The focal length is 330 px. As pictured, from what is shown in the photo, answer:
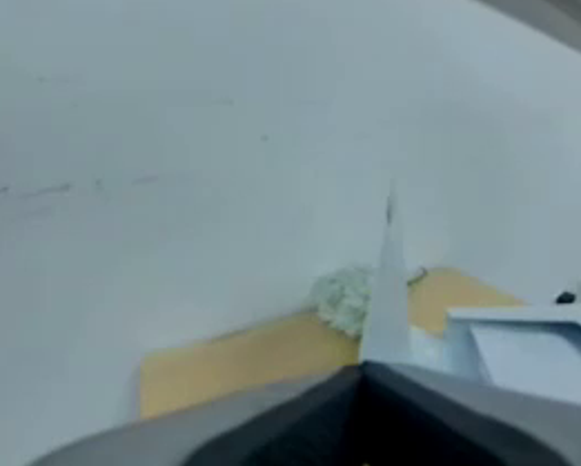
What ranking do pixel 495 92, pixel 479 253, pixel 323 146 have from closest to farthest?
pixel 323 146, pixel 495 92, pixel 479 253

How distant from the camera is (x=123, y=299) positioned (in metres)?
0.444

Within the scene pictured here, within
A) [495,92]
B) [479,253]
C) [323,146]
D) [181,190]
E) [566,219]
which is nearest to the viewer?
[181,190]

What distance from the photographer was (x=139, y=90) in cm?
38.5

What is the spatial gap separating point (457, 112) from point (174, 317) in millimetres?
627

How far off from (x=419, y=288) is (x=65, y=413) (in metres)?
0.626

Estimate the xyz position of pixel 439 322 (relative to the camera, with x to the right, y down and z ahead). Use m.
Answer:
(0.236, 0.148, 0.501)

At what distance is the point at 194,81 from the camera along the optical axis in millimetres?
407

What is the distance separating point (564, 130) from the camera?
79.3 centimetres

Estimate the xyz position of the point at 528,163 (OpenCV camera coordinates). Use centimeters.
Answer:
(62.6, -17.7, 74.0)

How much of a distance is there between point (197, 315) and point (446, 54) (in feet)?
2.090

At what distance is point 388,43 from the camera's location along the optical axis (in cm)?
49.6

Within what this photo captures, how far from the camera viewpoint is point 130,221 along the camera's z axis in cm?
42.3

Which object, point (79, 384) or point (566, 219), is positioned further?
point (566, 219)

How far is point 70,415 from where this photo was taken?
45.2 cm

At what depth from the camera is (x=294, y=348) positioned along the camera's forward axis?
48.5cm

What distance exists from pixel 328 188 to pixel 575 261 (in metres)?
1.179

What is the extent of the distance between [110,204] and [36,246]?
10.9 cm

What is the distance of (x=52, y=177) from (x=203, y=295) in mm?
251

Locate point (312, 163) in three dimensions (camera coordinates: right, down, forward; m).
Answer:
(0.033, -0.104, 0.501)

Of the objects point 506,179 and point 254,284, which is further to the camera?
point 506,179

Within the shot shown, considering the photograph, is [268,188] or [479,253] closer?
[268,188]

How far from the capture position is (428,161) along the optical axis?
0.591 meters
